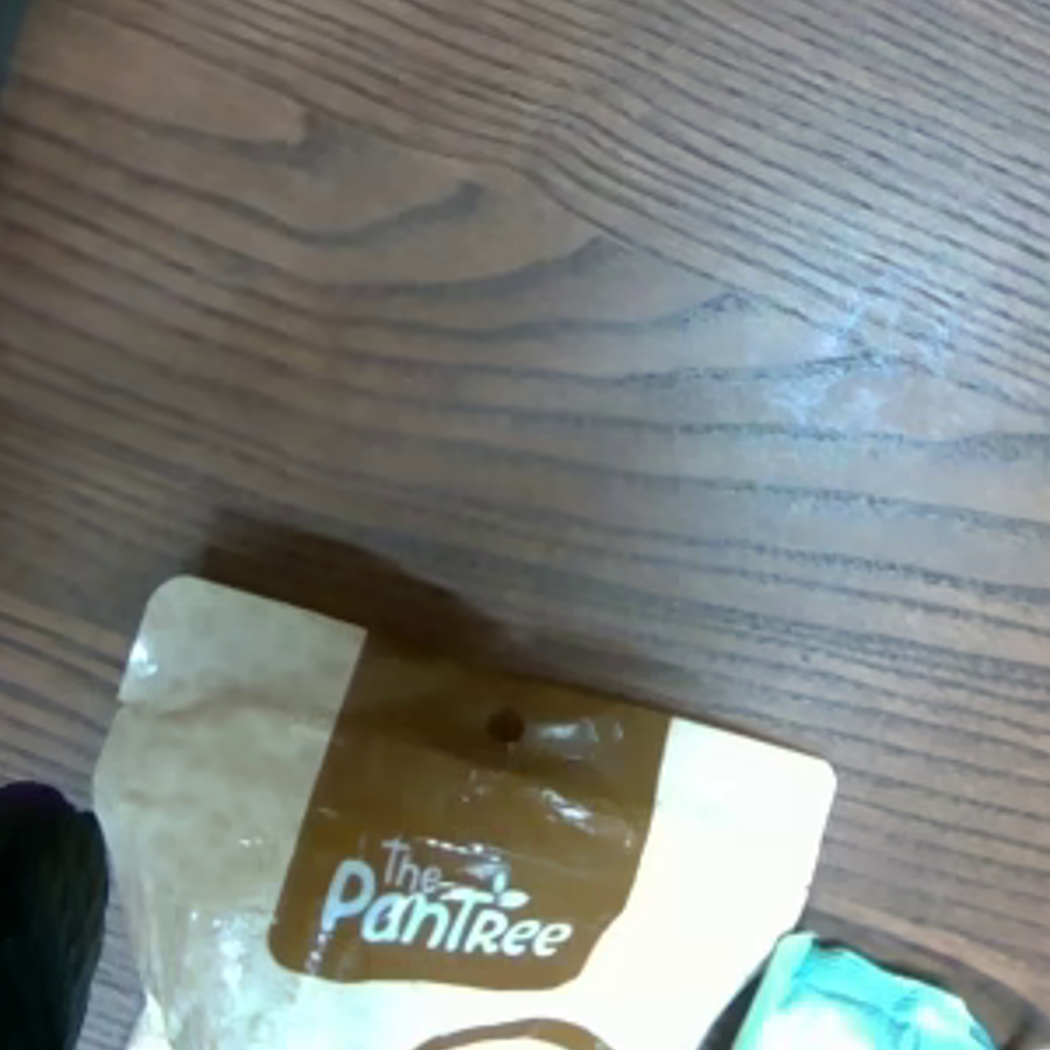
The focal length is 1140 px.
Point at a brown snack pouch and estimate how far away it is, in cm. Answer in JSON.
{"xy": [463, 866], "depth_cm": 22.7}
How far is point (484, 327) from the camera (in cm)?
24.9
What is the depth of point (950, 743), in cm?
26.6
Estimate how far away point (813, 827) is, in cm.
25.9
